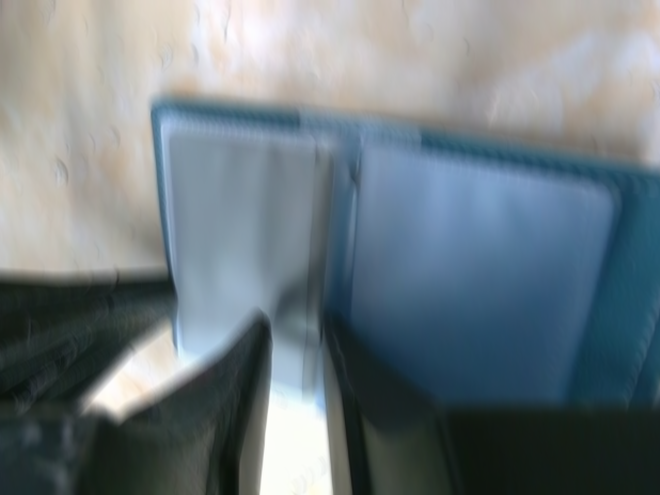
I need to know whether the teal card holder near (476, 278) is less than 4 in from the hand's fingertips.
Yes
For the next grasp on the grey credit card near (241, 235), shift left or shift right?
Left
